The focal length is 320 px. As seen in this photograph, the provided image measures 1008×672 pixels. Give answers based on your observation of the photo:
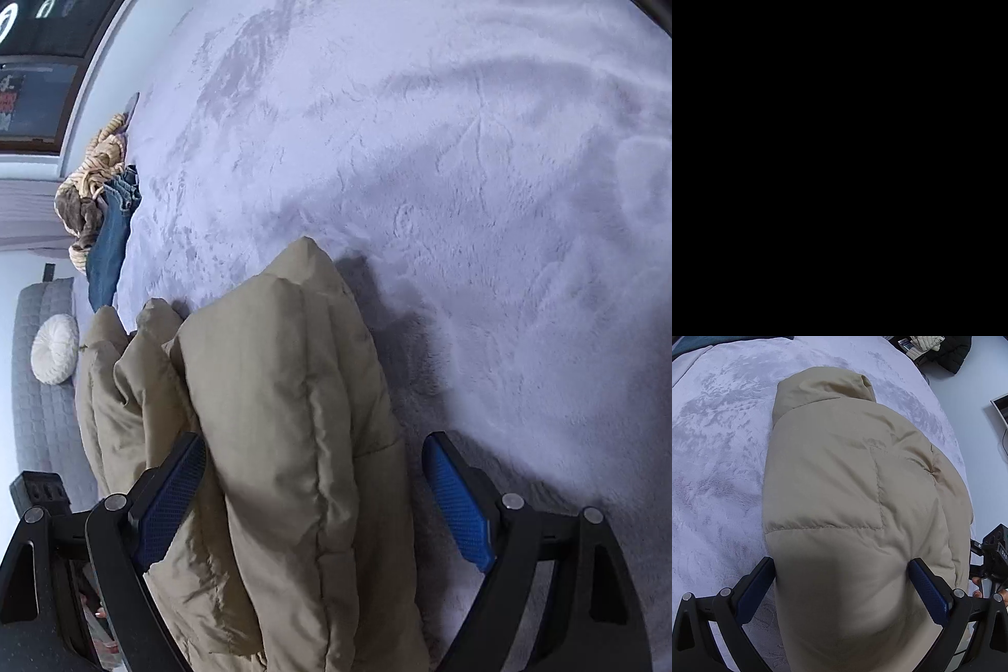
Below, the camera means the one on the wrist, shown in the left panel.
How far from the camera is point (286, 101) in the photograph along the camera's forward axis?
0.644 ft

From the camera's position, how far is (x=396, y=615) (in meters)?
0.093

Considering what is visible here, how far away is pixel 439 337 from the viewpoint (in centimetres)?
12.1

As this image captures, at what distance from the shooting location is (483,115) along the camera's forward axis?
0.323ft

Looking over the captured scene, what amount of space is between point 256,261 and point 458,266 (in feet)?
0.491

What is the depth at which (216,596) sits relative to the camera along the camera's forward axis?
0.320ft

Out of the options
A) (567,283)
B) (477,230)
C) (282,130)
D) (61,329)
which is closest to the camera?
(567,283)

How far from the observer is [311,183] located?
6.77 inches

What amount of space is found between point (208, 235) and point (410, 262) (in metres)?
0.218

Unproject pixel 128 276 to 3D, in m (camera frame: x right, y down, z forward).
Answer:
(-0.425, -0.130, 0.549)

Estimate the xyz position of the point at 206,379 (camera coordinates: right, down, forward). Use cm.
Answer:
(-4.9, 1.6, 11.4)

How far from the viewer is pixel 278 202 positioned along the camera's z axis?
19.7 centimetres

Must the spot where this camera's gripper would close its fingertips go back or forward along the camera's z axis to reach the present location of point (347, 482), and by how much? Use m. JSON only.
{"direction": "back", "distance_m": 0.033}

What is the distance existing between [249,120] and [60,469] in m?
1.638

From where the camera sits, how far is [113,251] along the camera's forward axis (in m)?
0.605

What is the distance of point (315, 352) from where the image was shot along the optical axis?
0.333 ft

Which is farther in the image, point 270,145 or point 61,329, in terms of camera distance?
point 61,329

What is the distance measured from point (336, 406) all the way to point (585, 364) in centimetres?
8.4

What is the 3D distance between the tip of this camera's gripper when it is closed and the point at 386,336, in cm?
5.4

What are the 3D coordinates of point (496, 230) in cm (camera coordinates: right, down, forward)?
(5.9, -3.9, 10.1)

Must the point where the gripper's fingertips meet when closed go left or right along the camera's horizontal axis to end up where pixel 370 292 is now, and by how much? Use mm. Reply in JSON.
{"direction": "right", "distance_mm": 24}

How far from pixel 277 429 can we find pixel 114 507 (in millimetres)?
55

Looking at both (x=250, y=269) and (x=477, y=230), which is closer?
(x=477, y=230)

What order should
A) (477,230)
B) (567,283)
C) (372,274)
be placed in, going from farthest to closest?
(372,274) → (477,230) → (567,283)

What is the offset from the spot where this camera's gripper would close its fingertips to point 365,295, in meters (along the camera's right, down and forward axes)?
(0.022, -0.062, 0.019)

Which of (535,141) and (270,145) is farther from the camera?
(270,145)

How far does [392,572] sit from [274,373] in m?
0.092
